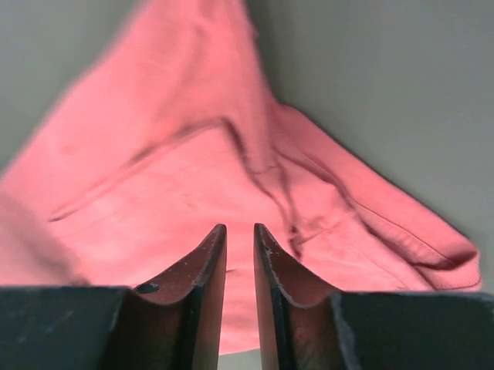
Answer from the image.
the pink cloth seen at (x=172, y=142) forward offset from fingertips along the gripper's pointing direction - 2 in.
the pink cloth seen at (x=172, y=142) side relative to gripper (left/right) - Left.
